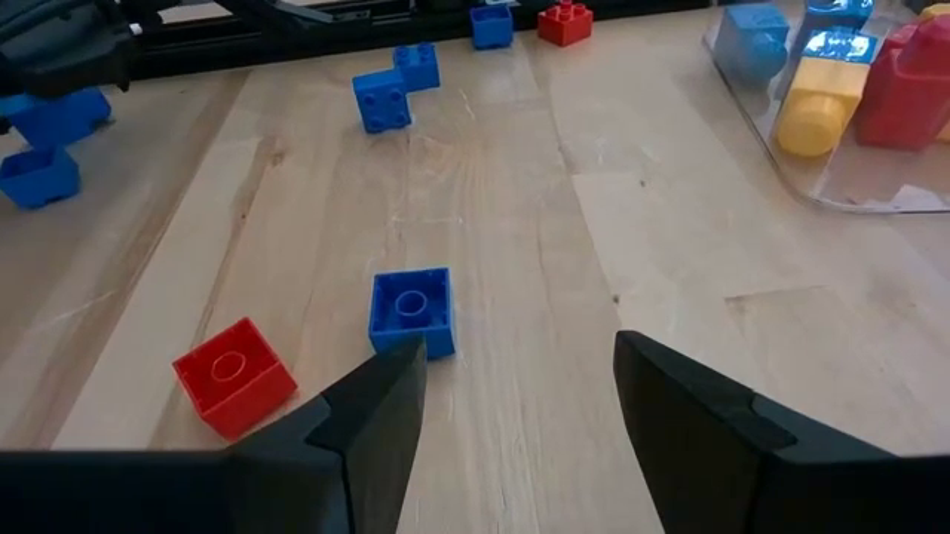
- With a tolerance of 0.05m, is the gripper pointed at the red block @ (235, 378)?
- no
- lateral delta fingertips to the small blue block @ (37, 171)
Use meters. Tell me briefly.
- Should be 0.279m to the left.
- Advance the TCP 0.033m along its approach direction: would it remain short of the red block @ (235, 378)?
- yes
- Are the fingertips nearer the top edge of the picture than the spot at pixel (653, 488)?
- Yes.
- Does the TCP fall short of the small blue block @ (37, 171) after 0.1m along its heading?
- yes
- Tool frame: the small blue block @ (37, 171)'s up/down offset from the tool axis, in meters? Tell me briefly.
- Roughly 0.009m up.
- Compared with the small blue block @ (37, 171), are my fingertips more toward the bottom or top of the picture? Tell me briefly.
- The fingertips are closer to the bottom edge than the small blue block @ (37, 171).
